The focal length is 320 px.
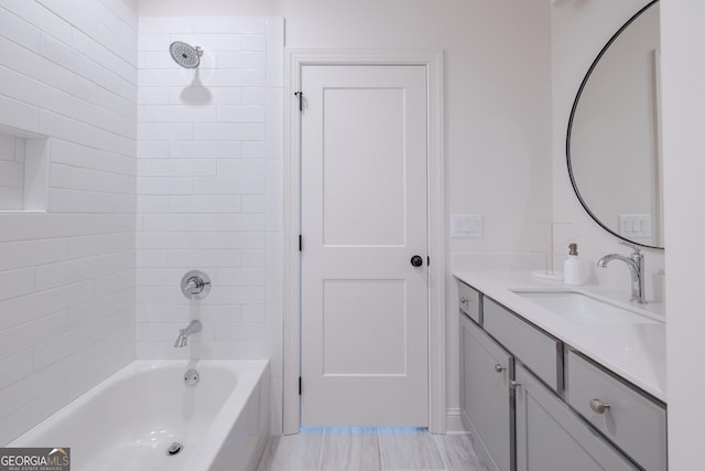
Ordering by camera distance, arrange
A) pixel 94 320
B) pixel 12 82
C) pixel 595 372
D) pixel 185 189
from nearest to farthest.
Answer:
1. pixel 595 372
2. pixel 12 82
3. pixel 94 320
4. pixel 185 189

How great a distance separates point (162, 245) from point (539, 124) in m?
2.26

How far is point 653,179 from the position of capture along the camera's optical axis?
122 centimetres

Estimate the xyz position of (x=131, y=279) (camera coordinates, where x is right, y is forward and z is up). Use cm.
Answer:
(-122, 174, -24)

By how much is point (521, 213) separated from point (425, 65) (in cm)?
102

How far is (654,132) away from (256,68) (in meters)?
1.88

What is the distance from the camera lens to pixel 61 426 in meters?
1.26

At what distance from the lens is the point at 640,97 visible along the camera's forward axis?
1.28 metres

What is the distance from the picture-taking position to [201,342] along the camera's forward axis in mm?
1779

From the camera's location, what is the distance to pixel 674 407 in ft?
1.86

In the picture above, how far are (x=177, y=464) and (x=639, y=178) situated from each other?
2.31 m

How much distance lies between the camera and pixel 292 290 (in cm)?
179

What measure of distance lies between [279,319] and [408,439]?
97cm

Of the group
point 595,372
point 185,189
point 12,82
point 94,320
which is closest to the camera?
point 595,372

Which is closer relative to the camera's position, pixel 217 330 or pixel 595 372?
pixel 595 372

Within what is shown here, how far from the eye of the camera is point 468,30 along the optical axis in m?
1.82

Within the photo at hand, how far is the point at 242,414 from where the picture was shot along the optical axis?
1.33 metres

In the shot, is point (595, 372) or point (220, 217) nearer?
point (595, 372)

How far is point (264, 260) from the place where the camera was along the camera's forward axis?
180 cm

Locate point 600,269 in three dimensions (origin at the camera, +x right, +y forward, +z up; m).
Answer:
(1.22, 1.56, -0.17)

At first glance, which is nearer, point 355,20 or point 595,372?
point 595,372

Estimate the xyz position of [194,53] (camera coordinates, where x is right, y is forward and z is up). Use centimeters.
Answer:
(-81, 163, 93)

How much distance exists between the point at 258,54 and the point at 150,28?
0.62 metres
